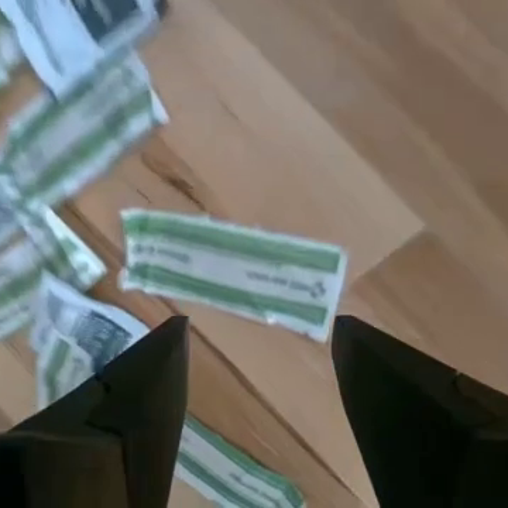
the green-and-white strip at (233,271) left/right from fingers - left by 0.7 centimeters
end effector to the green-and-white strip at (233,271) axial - 5.8 centimeters
